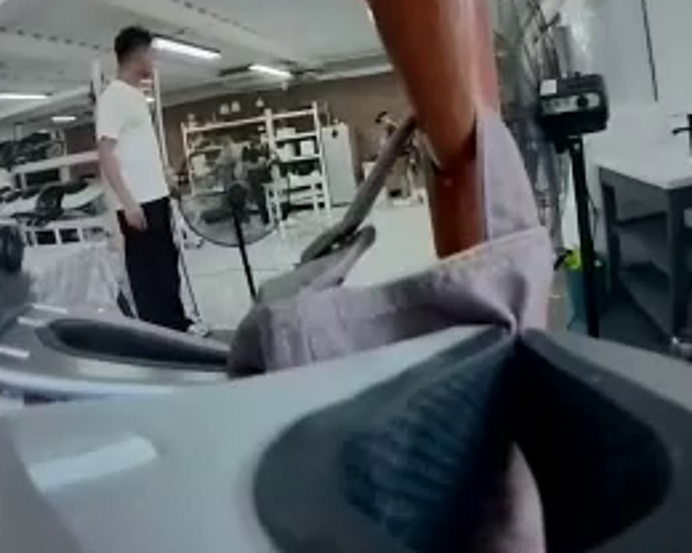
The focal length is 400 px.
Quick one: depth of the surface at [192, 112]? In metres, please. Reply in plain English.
Depth: 4.92 meters.
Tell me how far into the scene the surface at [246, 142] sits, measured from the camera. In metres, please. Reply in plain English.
Looks like 4.63 meters.
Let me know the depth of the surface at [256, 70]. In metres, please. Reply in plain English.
The surface at [256, 70] sits about 4.34 meters away.
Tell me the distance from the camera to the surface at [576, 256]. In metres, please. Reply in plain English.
Approximately 1.65 meters.
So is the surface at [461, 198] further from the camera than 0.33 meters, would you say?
no
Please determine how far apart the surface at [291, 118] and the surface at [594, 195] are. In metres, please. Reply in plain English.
About 3.58 meters, straight-line.
